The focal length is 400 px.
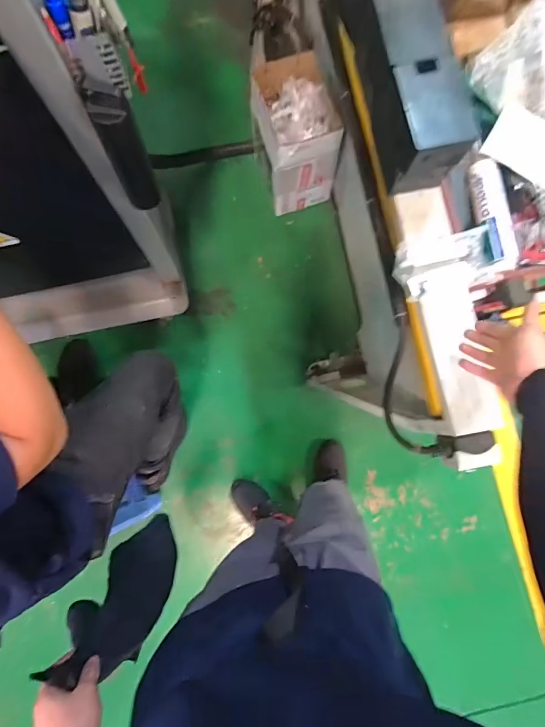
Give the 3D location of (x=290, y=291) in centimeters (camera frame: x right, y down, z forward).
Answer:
(6.6, -27.0, 148.3)

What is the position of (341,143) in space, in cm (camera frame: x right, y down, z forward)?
(20.7, -66.3, 119.4)

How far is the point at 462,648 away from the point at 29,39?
5.737ft

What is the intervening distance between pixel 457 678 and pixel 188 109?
7.352ft

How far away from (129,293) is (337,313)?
73.1 centimetres

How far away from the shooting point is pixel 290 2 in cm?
132.3

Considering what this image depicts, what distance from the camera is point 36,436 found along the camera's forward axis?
44.6 centimetres

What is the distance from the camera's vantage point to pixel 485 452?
25.31 inches

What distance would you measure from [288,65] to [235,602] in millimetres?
1394

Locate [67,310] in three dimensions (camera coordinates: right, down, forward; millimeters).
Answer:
(-645, -166, 1249)

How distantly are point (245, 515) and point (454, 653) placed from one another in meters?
0.769

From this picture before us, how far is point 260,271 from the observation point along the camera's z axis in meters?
1.485

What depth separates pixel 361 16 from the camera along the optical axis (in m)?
0.693

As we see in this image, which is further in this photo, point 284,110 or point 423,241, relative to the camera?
point 284,110

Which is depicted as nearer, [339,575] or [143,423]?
[339,575]

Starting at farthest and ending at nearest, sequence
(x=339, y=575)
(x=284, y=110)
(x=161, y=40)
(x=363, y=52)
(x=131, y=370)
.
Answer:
1. (x=161, y=40)
2. (x=284, y=110)
3. (x=131, y=370)
4. (x=363, y=52)
5. (x=339, y=575)

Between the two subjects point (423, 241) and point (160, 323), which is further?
point (160, 323)

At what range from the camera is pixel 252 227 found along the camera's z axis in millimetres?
1476

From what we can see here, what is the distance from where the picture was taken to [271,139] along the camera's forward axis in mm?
1170

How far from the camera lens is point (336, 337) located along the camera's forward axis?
1478 millimetres

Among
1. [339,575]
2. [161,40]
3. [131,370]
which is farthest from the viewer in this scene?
[161,40]

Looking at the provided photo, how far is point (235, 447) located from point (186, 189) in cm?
99.0

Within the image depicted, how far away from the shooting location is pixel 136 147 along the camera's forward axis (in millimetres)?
751
